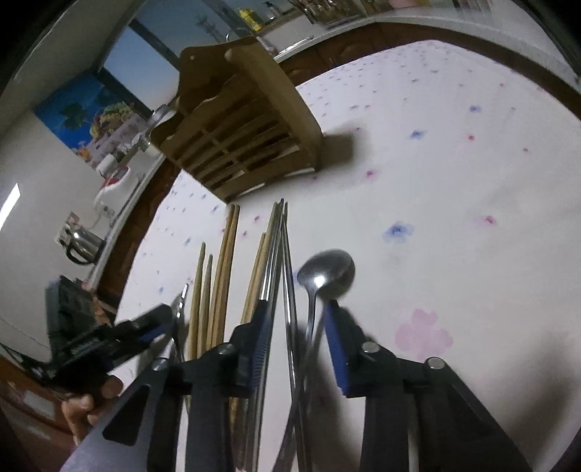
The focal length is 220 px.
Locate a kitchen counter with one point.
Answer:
(326,32)

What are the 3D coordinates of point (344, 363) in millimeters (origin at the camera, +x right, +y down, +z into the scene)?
(18, 43, 75)

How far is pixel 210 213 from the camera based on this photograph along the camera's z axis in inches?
11.66

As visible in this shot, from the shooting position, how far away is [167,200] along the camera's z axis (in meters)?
0.500

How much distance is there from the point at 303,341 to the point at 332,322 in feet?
0.123

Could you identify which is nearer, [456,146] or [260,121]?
[456,146]

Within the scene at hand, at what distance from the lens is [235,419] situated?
0.378 ft

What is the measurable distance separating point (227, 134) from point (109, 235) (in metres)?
1.267

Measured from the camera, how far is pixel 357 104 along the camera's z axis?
0.235 metres

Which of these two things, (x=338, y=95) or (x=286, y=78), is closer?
(x=286, y=78)

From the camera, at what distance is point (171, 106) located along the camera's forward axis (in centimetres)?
149.6

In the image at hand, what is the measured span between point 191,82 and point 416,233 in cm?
27.4

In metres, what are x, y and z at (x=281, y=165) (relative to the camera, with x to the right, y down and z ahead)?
(-0.014, -0.084, 0.214)

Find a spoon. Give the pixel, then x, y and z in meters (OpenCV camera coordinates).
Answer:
(326, 272), at (0.019, 0.014, 0.132)

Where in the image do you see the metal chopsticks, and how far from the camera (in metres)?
(286, 275), 0.162 metres

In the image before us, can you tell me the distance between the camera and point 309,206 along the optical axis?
0.607 ft

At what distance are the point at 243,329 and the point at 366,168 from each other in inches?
5.99

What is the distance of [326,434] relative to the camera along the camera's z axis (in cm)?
8.9

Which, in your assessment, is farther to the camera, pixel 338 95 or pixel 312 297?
pixel 338 95

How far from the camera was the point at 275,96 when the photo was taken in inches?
6.25
